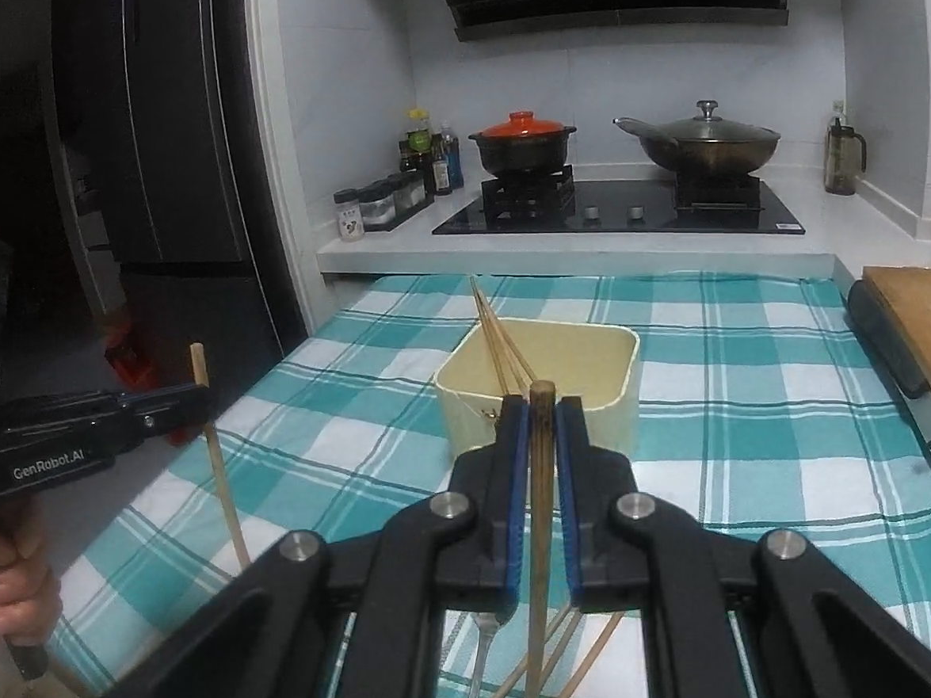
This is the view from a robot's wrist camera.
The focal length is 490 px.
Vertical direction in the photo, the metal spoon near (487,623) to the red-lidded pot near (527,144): up.
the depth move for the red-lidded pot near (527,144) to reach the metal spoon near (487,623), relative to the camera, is closer
